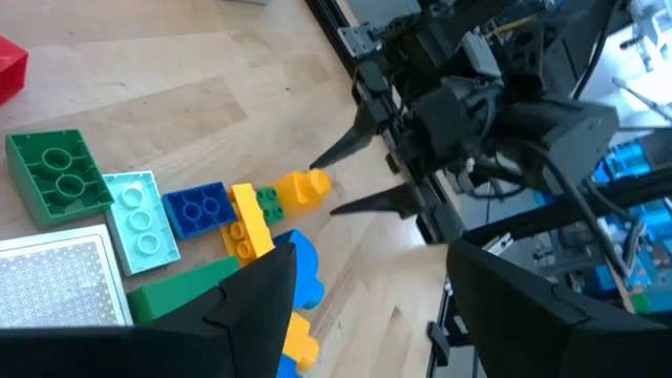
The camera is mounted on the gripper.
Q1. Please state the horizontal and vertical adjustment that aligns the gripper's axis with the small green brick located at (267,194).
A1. 2.8 in left, 1.8 in down

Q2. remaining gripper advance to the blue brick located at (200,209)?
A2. 4.8 in

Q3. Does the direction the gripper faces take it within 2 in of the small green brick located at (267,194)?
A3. no

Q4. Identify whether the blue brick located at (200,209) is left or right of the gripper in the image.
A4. left

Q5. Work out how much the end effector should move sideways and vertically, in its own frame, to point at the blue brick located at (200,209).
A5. 4.2 in left, 1.5 in down

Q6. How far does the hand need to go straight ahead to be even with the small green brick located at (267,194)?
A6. 7.0 in

